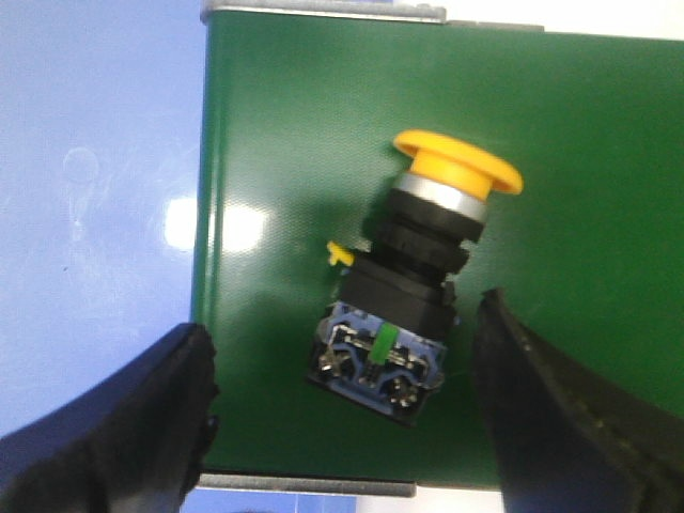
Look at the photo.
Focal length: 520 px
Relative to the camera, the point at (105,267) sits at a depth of 0.237 meters.
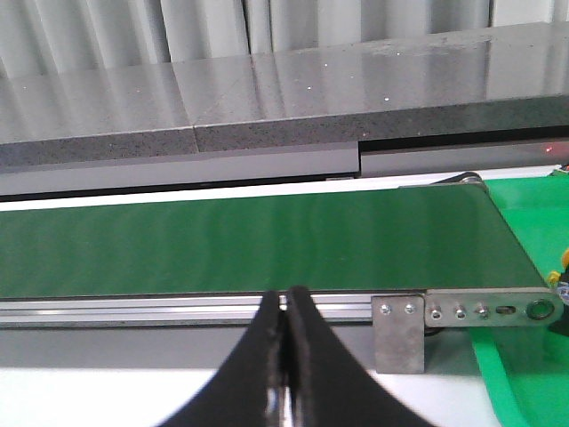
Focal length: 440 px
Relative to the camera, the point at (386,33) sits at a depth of 1.150 meters.
